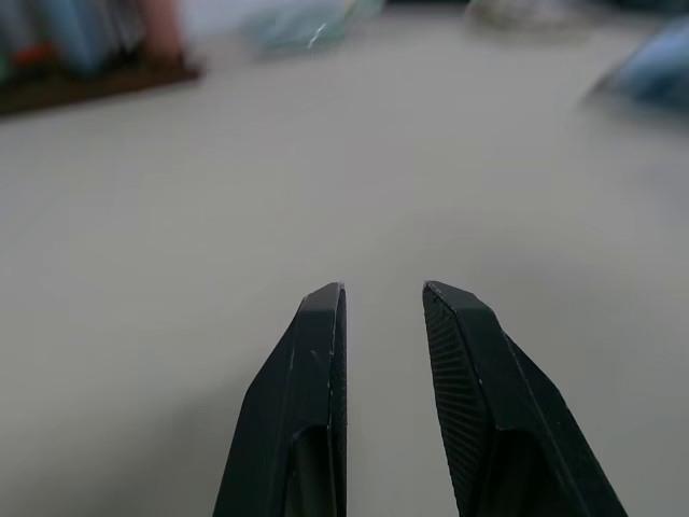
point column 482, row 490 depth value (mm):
64
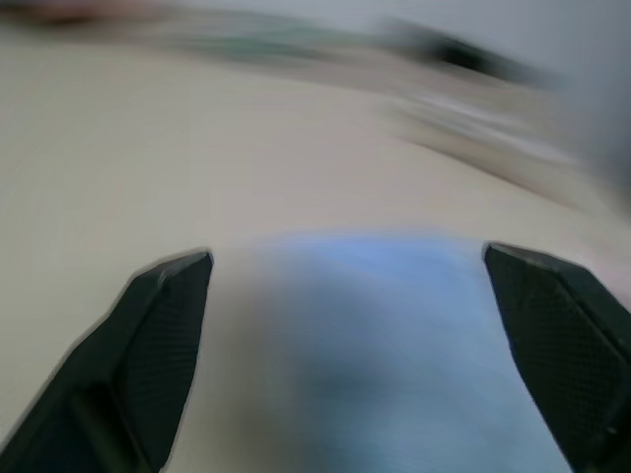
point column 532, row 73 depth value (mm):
858
